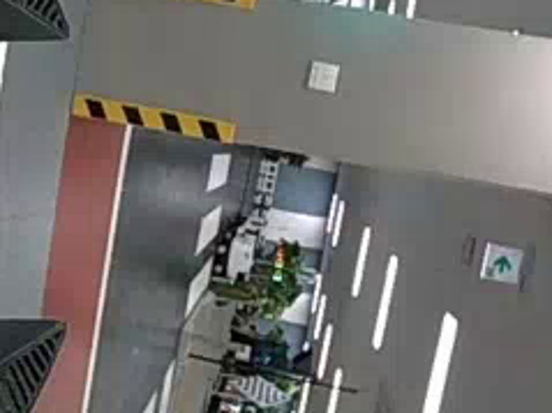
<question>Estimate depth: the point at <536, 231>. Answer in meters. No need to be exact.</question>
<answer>3.2 metres</answer>
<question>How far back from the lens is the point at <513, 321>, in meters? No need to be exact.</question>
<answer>3.3 metres</answer>
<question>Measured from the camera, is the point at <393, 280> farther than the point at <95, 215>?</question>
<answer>yes</answer>
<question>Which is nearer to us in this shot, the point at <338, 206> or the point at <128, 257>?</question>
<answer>the point at <128, 257></answer>
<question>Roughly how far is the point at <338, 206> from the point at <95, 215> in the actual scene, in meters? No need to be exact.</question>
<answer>4.7 metres</answer>
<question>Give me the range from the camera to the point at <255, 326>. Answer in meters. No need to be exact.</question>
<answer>7.8 metres</answer>
